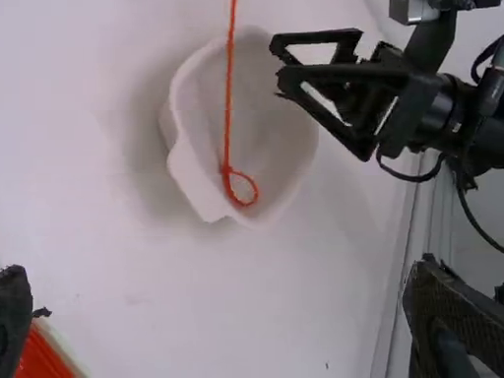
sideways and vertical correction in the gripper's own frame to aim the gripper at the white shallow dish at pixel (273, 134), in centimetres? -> It's 5.9 centimeters right and 9.6 centimeters down.
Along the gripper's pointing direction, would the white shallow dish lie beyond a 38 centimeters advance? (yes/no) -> no
